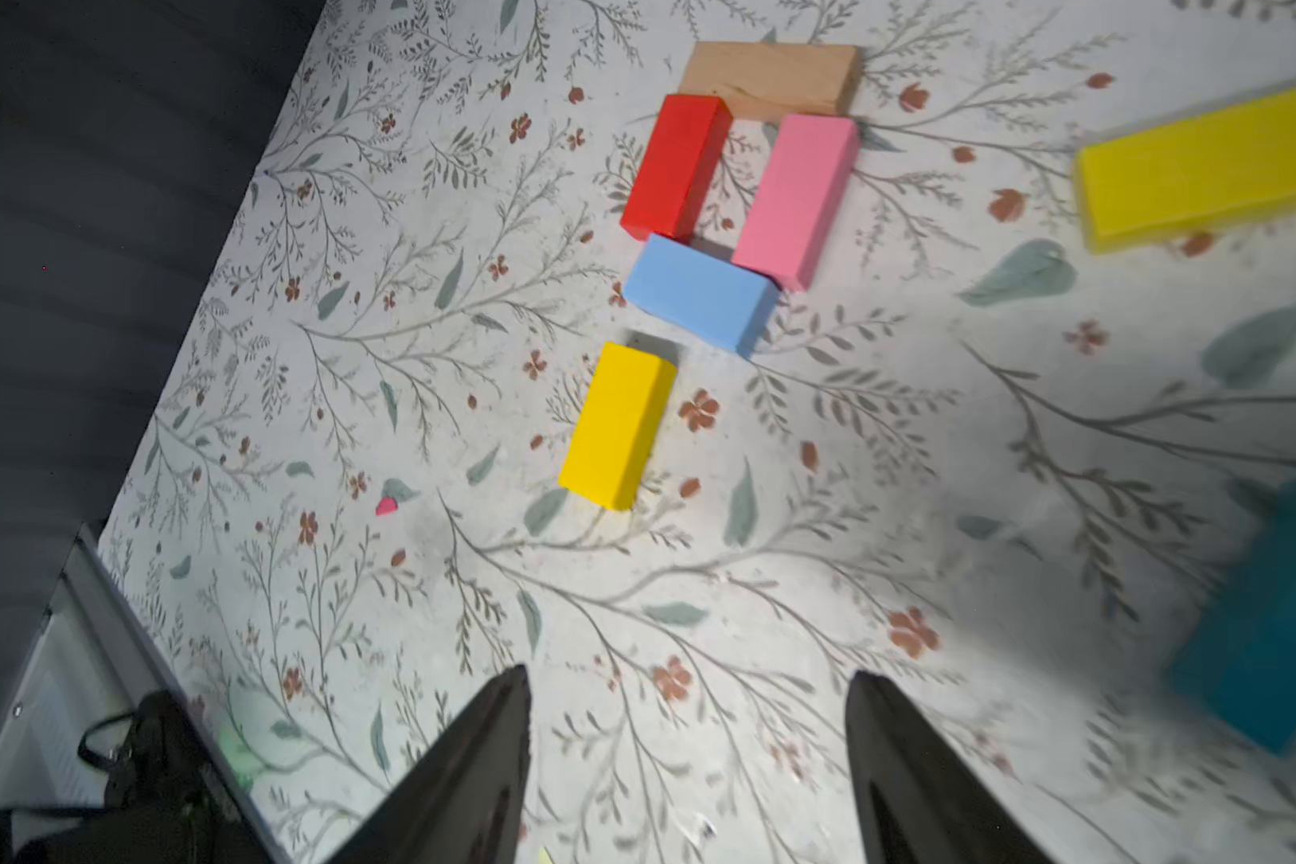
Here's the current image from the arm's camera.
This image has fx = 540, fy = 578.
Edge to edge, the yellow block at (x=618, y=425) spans 3 cm.
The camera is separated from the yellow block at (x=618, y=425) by 22 cm.
